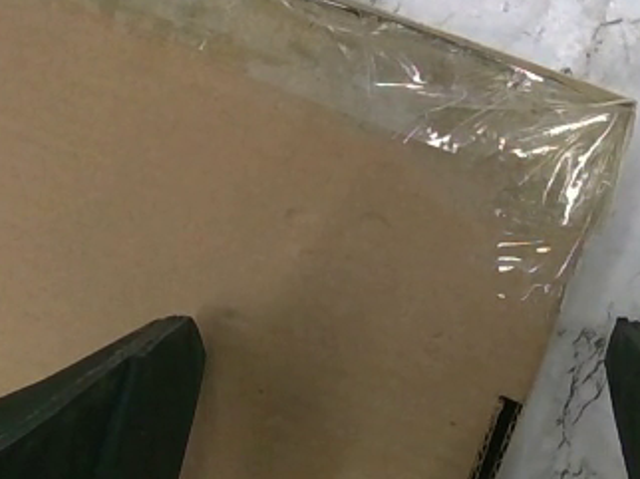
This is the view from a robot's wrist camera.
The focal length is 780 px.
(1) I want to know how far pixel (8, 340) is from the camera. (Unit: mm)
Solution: 165 mm.
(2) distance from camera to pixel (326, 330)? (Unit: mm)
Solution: 154 mm.
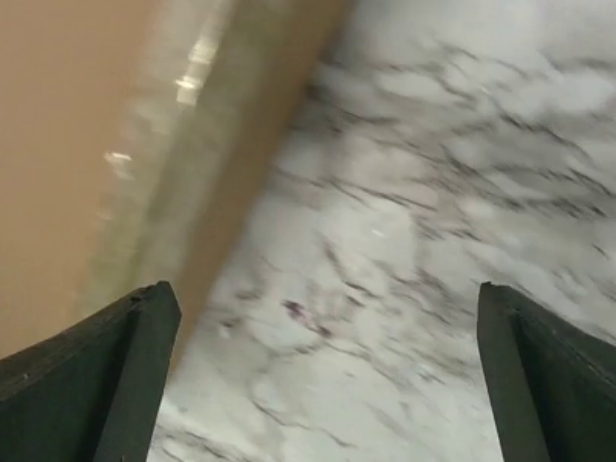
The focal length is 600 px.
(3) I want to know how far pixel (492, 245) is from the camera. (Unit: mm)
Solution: 203 mm.
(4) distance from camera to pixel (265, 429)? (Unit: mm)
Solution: 294 mm.
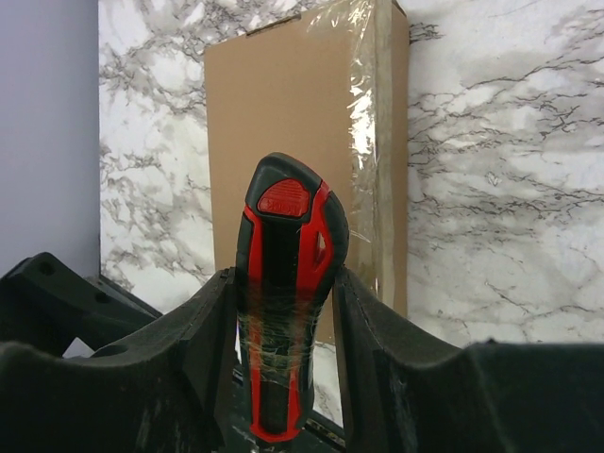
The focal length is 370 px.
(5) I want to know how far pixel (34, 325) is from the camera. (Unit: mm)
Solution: 194 mm.
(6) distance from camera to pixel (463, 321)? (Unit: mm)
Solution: 297 mm.
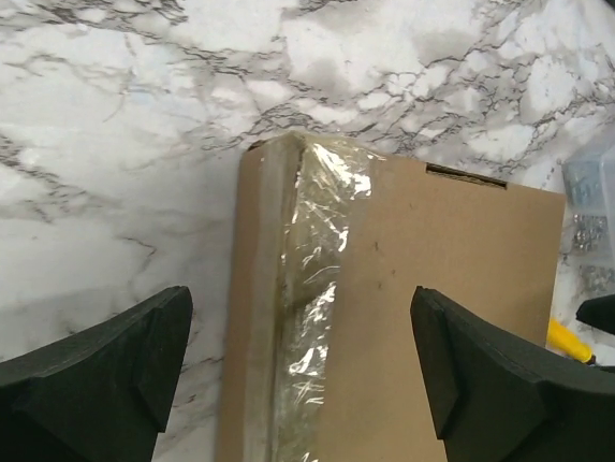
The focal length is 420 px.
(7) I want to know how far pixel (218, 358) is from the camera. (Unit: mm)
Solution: 209 mm.
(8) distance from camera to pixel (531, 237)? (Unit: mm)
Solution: 226 mm.
